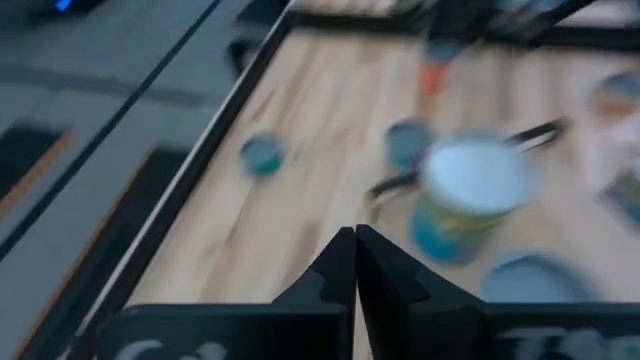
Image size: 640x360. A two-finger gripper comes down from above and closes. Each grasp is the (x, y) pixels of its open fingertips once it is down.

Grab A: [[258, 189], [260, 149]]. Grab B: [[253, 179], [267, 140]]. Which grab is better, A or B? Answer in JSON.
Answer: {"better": "B", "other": "finger_hits_object"}

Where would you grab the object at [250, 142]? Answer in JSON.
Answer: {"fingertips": [[239, 168], [287, 150]]}

